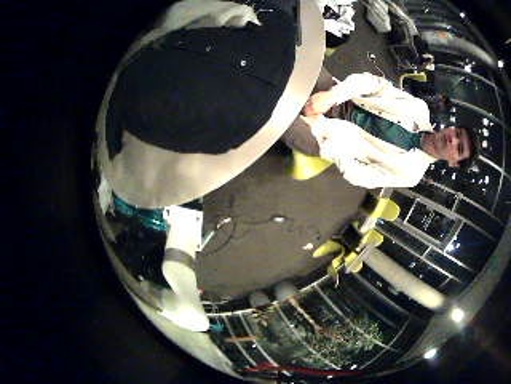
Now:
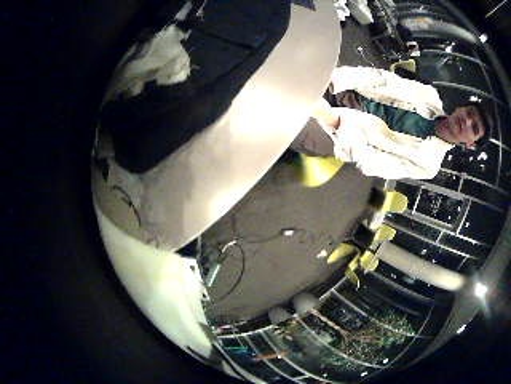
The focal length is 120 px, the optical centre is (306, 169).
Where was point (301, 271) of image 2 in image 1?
[286, 259]
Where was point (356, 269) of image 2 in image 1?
[340, 268]
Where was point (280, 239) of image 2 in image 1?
[270, 224]
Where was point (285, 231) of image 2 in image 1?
[276, 218]
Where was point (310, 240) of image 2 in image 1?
[298, 231]
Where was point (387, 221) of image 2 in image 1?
[378, 227]
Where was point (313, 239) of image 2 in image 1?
[302, 230]
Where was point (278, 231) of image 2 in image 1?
[270, 216]
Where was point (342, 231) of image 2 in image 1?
[331, 228]
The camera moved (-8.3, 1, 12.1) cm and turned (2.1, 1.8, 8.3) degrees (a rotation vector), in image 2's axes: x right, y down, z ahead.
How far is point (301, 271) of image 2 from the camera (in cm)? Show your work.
Match in image 1: (286, 259)
Lens distortion: too large to triangulate
Depth by eye ≈ 153.2 cm
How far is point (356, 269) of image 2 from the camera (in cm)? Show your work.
Match in image 1: (340, 268)
Lens distortion: too large to triangulate
Depth by eye ≈ 272.0 cm
